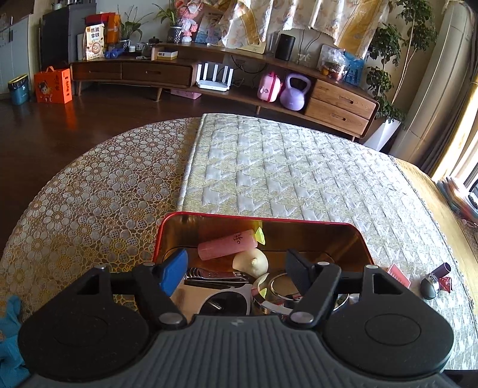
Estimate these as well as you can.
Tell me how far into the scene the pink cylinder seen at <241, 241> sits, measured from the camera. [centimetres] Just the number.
18.9

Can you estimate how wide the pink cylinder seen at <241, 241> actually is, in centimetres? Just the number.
1.6

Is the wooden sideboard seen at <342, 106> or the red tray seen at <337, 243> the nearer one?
red tray

